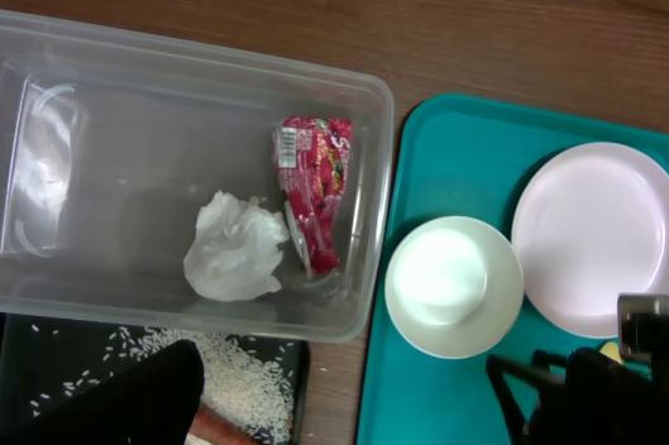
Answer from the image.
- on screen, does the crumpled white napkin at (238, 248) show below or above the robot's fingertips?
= above
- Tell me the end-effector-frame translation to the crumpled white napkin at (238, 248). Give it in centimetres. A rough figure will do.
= 11 to the left; 9 down; 21 forward
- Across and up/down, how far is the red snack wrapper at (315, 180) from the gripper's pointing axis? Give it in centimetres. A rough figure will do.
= 6 to the left; 6 down
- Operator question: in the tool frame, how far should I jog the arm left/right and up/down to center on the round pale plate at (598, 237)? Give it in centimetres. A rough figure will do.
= 21 to the right; 13 down
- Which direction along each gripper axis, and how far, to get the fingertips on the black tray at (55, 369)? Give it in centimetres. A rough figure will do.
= 29 to the left; 20 down; 19 forward
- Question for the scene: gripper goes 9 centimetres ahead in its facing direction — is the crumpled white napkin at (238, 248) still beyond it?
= yes
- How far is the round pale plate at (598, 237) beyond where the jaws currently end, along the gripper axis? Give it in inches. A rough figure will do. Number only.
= 11
